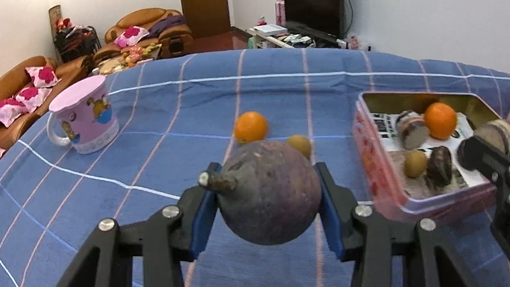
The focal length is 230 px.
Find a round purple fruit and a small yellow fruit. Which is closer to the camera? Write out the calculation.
Round purple fruit: pixel (268, 187), depth ≈ 7.9 cm
Small yellow fruit: pixel (300, 142), depth ≈ 21.6 cm
Compare the depths: 7.9 < 21.6
Closer to the camera: round purple fruit
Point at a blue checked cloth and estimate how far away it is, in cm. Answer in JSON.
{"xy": [178, 111], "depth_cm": 30.6}
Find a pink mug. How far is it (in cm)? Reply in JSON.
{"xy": [82, 109], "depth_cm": 21.8}
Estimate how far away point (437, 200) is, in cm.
11.2
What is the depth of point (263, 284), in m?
0.119
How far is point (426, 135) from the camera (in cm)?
20.4
